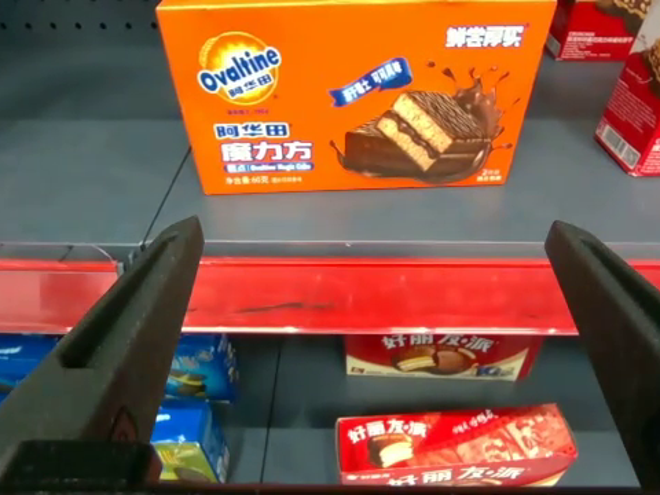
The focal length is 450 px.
Need depth of pixel (x=483, y=303) from the camera.
A. 16 inches
B. 9 inches
B
Work out how far pixel (x=10, y=248) is from the camera's viewpoint.
A. 10 inches
B. 2 inches
C. 3 inches
D. 6 inches
A
Is pixel (x=129, y=349) more than 5.7 inches from where the picture was taken?
A. No
B. Yes
A
What's the camera depth reading for pixel (x=576, y=279)?
A. 4 inches
B. 2 inches
A
How much distance separates the camera from pixel (x=514, y=286)?
A. 9 inches
B. 19 inches
A
